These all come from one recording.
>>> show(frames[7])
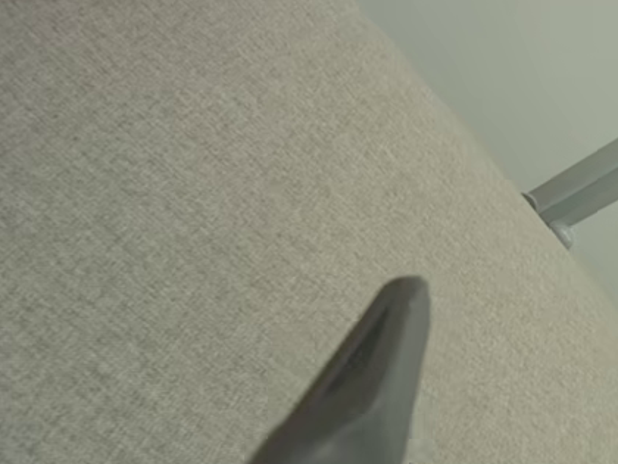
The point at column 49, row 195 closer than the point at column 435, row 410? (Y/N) Y
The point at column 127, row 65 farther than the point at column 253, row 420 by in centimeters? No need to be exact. Approx. 4 cm
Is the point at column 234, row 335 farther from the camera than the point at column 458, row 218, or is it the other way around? The point at column 458, row 218
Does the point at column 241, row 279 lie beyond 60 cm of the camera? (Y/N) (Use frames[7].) N
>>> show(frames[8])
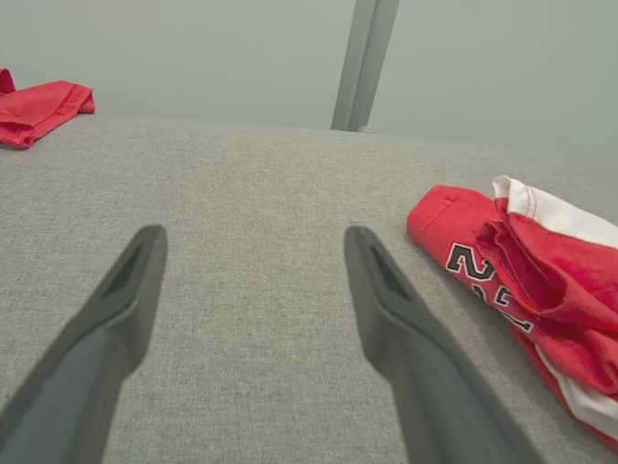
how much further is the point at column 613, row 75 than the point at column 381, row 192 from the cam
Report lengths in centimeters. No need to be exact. Approx. 50 cm
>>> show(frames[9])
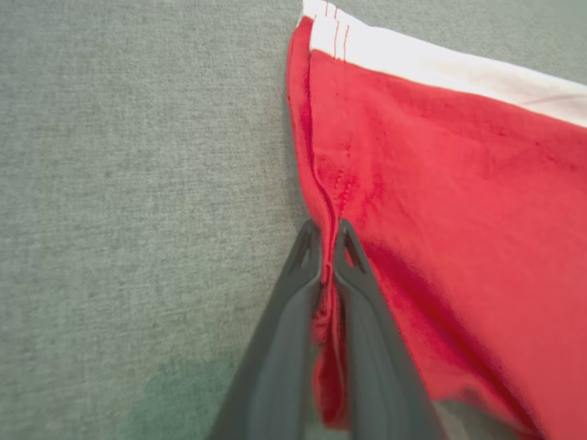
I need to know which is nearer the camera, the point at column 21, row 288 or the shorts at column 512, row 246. The point at column 21, row 288
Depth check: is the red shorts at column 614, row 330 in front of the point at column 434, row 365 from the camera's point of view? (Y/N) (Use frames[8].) N
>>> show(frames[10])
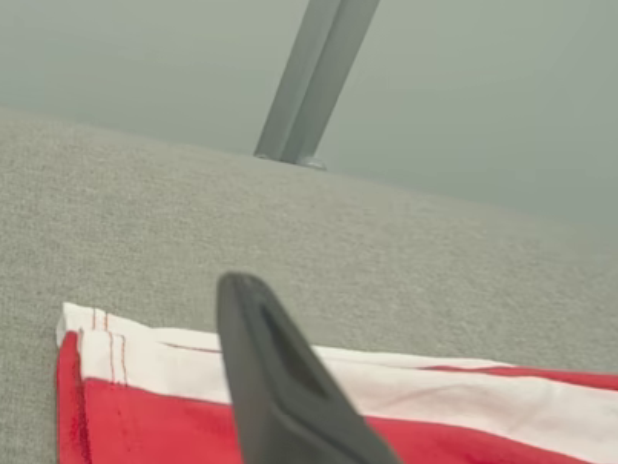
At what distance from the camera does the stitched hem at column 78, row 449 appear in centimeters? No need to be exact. Approx. 22 cm
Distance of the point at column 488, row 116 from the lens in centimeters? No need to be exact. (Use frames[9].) Approx. 13 cm
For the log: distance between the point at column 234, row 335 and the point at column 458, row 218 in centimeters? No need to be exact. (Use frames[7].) Approx. 17 cm
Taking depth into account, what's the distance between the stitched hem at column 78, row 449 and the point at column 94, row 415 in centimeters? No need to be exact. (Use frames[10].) Approx. 1 cm
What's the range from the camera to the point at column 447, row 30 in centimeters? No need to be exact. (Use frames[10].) Approx. 86 cm
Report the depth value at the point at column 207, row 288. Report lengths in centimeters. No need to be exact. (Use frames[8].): Approx. 25 cm
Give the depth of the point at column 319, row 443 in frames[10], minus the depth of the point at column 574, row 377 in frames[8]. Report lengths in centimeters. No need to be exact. -13 cm
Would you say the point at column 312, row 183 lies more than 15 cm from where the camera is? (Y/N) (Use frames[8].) Y
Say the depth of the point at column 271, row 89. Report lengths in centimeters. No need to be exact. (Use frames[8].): Approx. 76 cm
